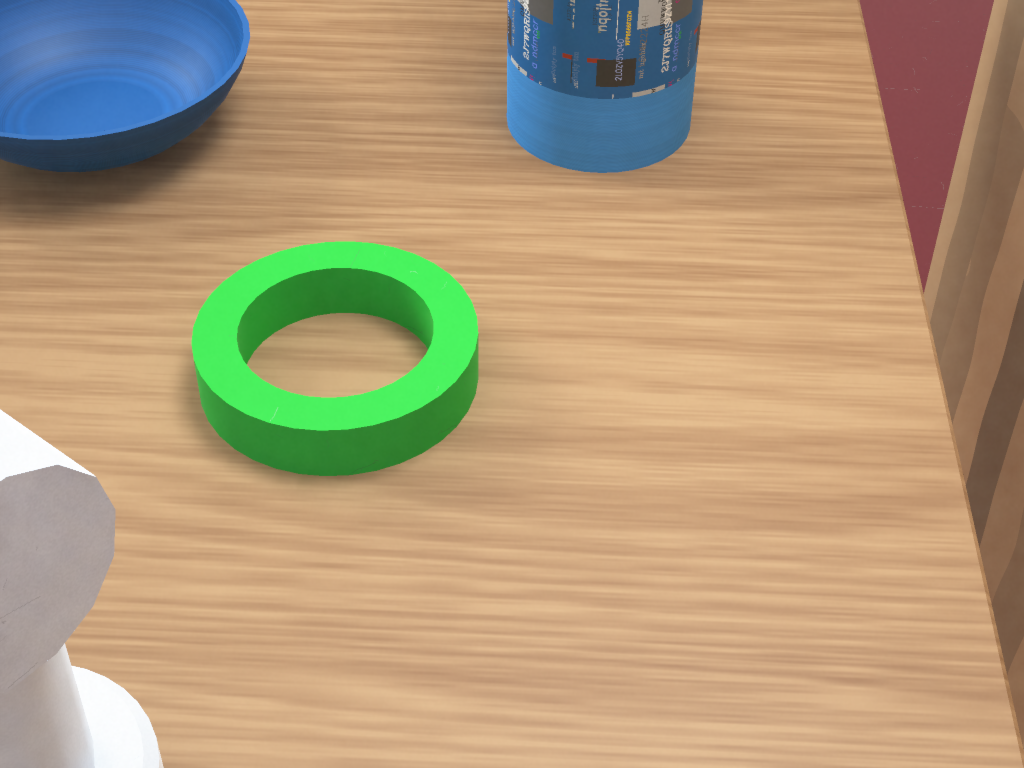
Question: Depth to pixel (285, 184), please. In cm, please. A rough figure will do. Don't use digits.
Answer: seventy-four centimetres

Question: What's the distance from my viewpoint to the bowl at (112, 77)? In cm, please. A rough figure will do. Don't use digits.
Answer: seventy-nine centimetres

Question: Which lies at the greater depth: pixel (27, 444) or pixel (85, 684)?
Answer: pixel (85, 684)

Question: How far does pixel (231, 408) lie from the point of view of this shot? In cm, please. A rough figure will do. Don't use digits.
Answer: sixty centimetres

Question: how far between the bowl at (112, 77) and pixel (866, 512)
In cm, please. A rough figure will do. Don't use digits.
Answer: forty-three centimetres

